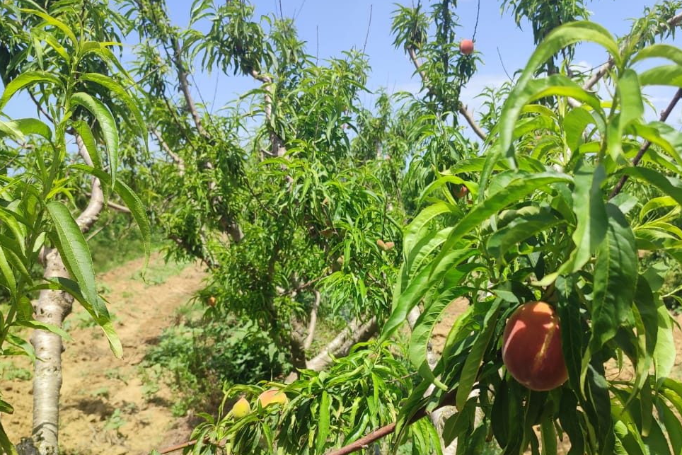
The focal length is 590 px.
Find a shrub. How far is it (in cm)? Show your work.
Location: (211, 360)
Endpoints: (146, 371), (281, 349)
Span in pixels = √((281 - 146)² + (371 - 349)²) = 137 px
Actual span ≈ 62.5 cm
Distance from the camera = focal length · actual span / span in pixels = 590 · 62.5 / 137 = 269.2 cm
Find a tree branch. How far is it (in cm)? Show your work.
Location: (432, 91)
Endpoints: (407, 48), (485, 139)
Span in pixels = √((485 - 407)² + (139 - 48)²) = 120 px
Actual span ≈ 46.2 cm
Distance from the camera = focal length · actual span / span in pixels = 590 · 46.2 / 120 = 227.2 cm
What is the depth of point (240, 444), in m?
0.86
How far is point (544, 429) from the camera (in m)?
0.58
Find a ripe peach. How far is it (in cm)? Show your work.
Location: (534, 347)
Endpoints: (527, 303), (542, 390)
Span in pixels = √((542 - 527)² + (390 - 303)²) = 88 px
Actual span ≈ 8.2 cm
Distance from the camera = focal length · actual span / span in pixels = 590 · 8.2 / 88 = 55.0 cm
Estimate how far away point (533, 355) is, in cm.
54.3
